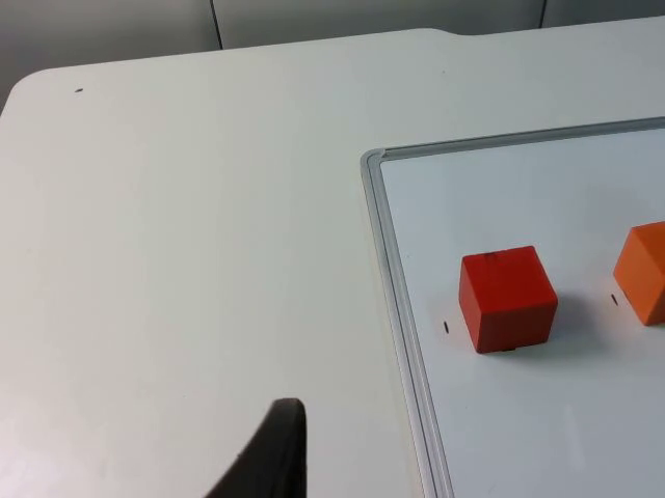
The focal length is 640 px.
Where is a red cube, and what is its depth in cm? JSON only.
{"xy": [508, 299], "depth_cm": 41.0}
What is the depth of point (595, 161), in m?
0.57
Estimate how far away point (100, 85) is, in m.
0.71
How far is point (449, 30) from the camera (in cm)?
80.0
